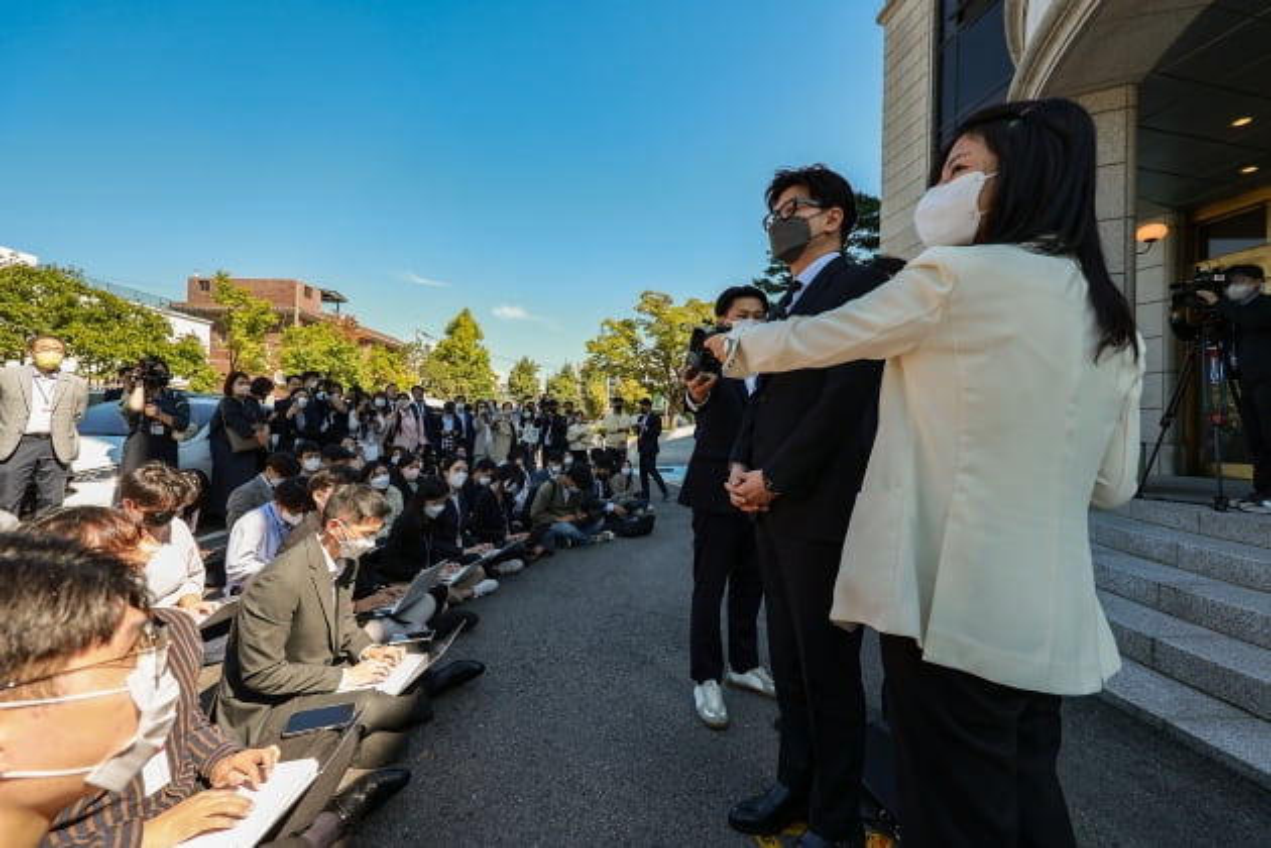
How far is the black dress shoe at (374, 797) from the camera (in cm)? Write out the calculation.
Edges: (344, 824), (410, 769)
Actual size across the line of sight ≈ 32.4 cm
Apparent size = √((410 − 344)² + (824 − 769)²) = 86 px
Focal length ≈ 560 px
Depth = focal length × actual size / apparent size = 560 × 32.4 / 86 = 211.0 cm
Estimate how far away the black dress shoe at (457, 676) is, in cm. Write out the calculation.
Edges: (424, 690), (483, 662)
Actual size across the line of sight ≈ 36.4 cm
Apparent size = √((483 − 424)² + (690 − 662)²) = 65 px
Depth = focal length × actual size / apparent size = 560 × 36.4 / 65 = 313.6 cm
